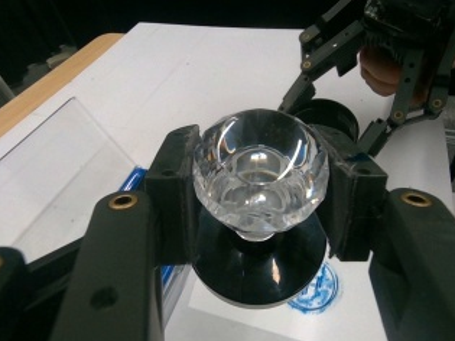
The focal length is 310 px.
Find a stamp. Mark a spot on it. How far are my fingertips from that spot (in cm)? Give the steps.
Where the fingertips would meet: at (251, 158), depth ≈ 10.8 cm
Stamp: at (314, 298), depth ≈ 21.6 cm
Ahead = object depth − fingertip depth = 21.6 − 10.8 = 10.8 cm
Right of the fingertips ≈ 4.8 cm
Down from the fingertips ≈ 9.2 cm
Total distance = √(ahead² + right² + down²) = √(10.8² + 4.8² + 9.2²) = 15.0 cm
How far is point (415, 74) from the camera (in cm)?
20.1
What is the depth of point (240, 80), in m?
0.416
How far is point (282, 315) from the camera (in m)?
0.211
